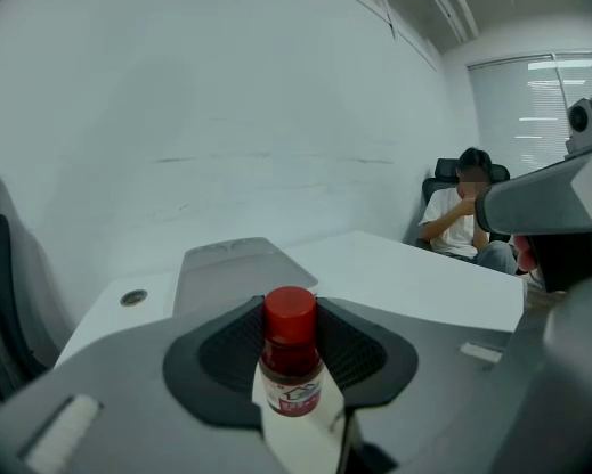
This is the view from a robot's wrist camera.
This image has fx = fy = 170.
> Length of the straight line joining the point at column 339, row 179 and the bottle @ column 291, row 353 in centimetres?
65.2cm
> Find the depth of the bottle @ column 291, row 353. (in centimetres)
9.2cm
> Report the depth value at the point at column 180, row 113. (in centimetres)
33.6cm
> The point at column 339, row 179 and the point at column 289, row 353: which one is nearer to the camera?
the point at column 289, row 353
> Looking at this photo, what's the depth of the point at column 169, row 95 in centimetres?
30.2cm
